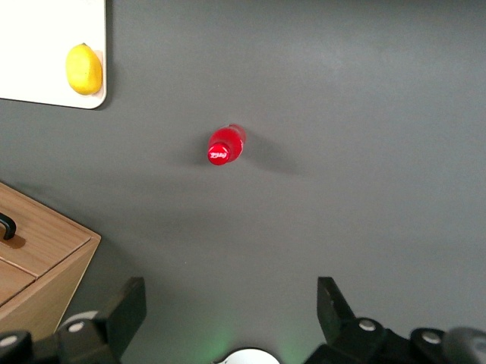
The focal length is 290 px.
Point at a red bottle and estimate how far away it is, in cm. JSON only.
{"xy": [225, 145], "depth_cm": 37.5}
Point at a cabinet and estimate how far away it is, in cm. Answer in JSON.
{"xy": [42, 258], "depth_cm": 48.0}
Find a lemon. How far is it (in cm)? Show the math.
Location: (83, 68)
Opposite edges: (81, 43), (86, 94)
Apparent size = √((86 − 81)² + (94 − 43)²) = 51 px
Physical size ≈ 8.2 cm
Distance from the camera = focal length × physical size / apparent size = 290 × 8.2 / 51 = 46.6 cm
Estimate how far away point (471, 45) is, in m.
0.497
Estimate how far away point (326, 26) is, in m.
0.496
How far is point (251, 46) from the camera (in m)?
0.508
